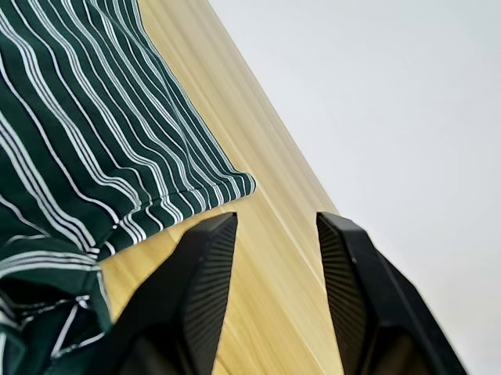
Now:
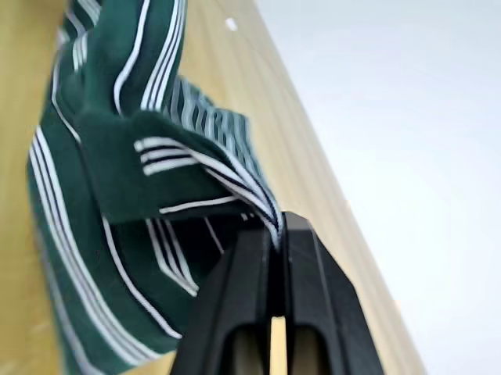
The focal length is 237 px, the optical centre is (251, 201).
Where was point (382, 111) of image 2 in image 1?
out of view
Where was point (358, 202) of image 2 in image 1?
[277, 98]
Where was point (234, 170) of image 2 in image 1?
moved
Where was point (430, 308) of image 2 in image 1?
[349, 189]
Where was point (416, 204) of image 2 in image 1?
[333, 89]
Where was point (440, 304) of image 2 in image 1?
[357, 183]
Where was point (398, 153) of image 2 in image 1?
[313, 30]
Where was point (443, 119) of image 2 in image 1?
out of view
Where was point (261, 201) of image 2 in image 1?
moved
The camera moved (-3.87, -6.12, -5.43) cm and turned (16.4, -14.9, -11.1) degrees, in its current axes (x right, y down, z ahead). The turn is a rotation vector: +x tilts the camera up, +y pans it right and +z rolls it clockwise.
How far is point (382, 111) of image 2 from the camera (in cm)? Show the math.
Same point in image 1: out of view, so can't triangulate
Depth: about 66.7 cm
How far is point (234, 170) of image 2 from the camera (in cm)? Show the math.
Same point in image 1: it moved, so can't triangulate
Depth: about 7.9 cm
